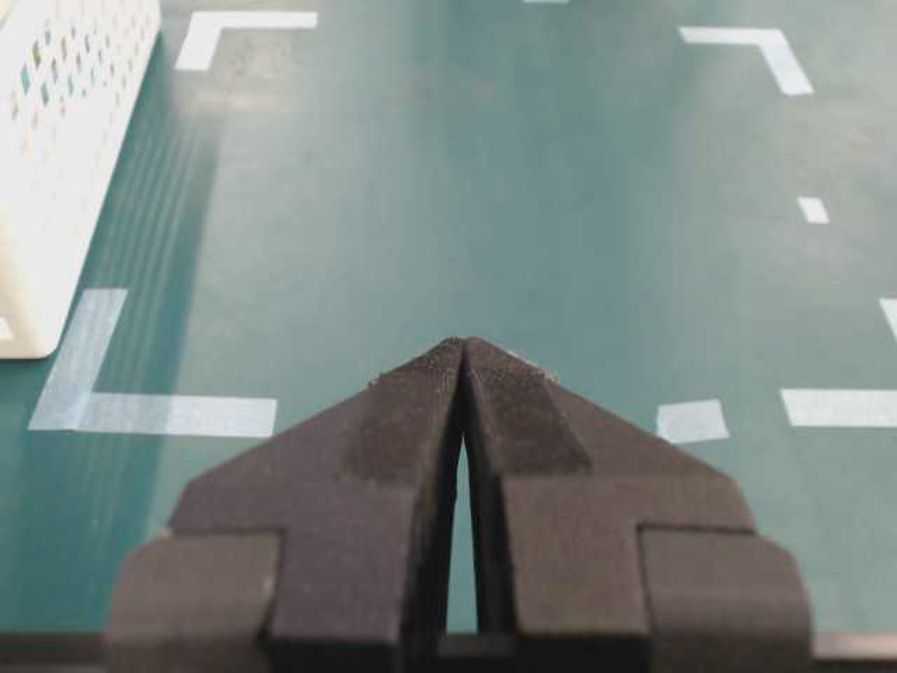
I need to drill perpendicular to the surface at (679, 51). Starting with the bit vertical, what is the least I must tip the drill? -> 0°.
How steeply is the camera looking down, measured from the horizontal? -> 47°.
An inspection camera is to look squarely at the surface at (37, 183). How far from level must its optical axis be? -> 3°.
